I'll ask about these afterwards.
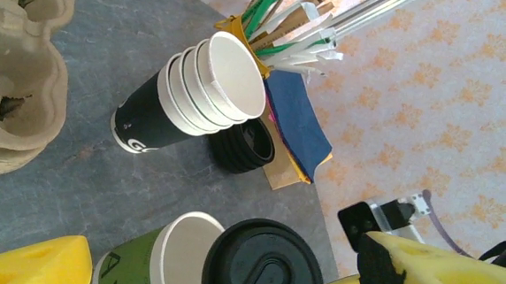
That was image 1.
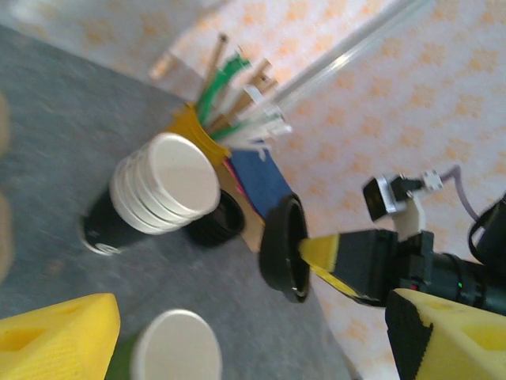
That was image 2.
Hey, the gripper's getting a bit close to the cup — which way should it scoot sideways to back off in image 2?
Right.
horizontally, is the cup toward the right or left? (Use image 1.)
Left.
